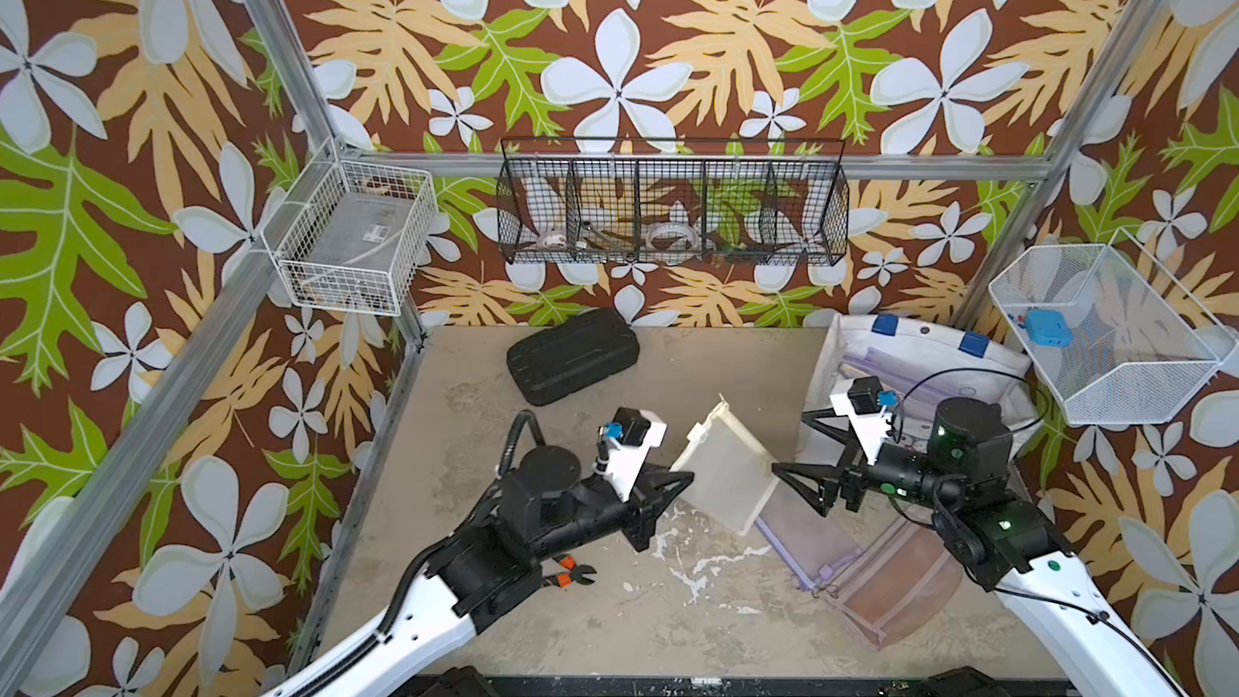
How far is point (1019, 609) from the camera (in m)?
0.506
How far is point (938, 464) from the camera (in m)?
0.571
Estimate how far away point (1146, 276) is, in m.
0.776
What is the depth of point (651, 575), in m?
0.898
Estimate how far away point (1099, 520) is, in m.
0.870
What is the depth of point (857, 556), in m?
0.911
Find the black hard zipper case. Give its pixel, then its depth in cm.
(602, 340), 114.6 cm
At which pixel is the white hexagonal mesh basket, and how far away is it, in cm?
(1138, 351), 78.7 cm
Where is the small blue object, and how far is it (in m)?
(1045, 327), 0.873 m
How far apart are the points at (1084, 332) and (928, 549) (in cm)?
40.4
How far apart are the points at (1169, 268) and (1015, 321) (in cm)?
19.7
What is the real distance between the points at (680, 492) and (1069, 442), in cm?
71.1
